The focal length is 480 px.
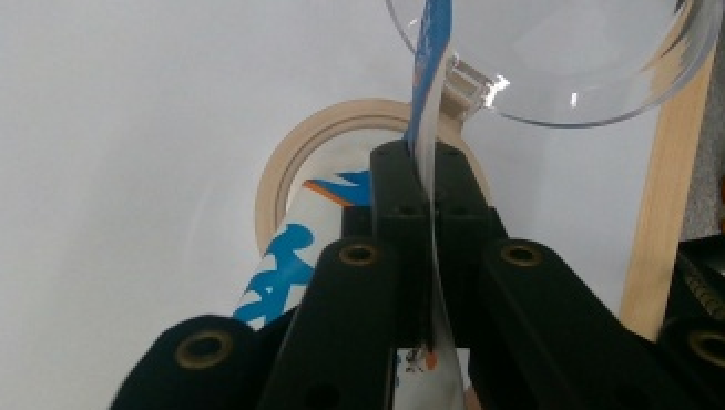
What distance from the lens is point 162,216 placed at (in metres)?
0.239

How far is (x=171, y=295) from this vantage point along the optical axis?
0.236m

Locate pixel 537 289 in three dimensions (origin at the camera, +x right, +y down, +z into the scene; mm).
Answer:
(25, 12, 69)

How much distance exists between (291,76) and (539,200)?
0.504 feet

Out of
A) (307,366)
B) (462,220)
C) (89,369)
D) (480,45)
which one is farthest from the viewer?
(480,45)

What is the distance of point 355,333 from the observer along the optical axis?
0.201 feet

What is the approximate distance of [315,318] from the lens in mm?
64

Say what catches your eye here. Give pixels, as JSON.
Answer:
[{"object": "clear bowl", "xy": [577, 36]}, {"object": "blue-and-white packet", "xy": [433, 27]}]

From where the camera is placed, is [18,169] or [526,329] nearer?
[526,329]

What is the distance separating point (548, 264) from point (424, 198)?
28 mm

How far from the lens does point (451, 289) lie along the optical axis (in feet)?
0.289

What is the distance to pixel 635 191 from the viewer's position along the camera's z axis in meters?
0.279

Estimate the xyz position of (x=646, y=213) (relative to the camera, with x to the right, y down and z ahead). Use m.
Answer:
(0.173, 0.005, 0.286)

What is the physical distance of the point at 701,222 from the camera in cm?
101.4

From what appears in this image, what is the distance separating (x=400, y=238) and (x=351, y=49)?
198 mm

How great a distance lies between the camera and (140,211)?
0.782ft

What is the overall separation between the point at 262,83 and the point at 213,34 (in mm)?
36

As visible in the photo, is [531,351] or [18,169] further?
[18,169]
